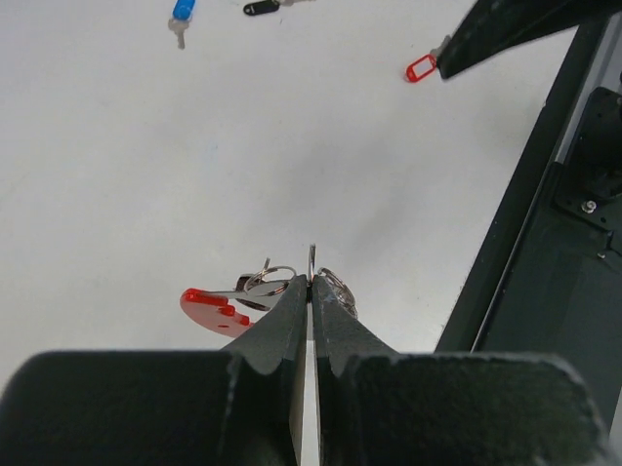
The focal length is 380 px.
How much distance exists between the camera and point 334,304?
0.110 meters

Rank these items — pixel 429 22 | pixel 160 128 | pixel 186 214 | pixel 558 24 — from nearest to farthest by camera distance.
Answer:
pixel 558 24, pixel 186 214, pixel 160 128, pixel 429 22

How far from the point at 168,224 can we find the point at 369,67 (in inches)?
12.13

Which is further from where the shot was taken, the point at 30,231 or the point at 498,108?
the point at 498,108

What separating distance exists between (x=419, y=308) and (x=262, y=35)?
38.5cm

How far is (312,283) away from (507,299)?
0.315 metres

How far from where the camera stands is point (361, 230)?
395 millimetres

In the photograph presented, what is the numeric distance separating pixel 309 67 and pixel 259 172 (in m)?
0.160

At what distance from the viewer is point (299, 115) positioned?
445 mm

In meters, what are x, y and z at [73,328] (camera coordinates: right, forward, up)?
(-0.214, 0.342, -0.086)

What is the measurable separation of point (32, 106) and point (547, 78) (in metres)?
0.622

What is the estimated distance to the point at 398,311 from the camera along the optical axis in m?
0.366

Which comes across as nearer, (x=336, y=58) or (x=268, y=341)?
(x=268, y=341)

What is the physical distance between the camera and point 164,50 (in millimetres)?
470

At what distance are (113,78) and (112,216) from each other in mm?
180

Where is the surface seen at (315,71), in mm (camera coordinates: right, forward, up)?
(6, 471, 198)

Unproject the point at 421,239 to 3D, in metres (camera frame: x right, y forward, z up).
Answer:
(0.114, 0.395, -0.007)

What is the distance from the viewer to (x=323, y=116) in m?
0.446

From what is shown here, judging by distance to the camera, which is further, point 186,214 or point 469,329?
point 186,214

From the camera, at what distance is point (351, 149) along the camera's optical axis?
0.431 metres

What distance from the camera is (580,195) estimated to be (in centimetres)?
42.0

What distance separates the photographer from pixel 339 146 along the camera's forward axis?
0.432 metres

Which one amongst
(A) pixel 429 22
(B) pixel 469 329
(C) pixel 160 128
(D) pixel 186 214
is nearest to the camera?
(B) pixel 469 329
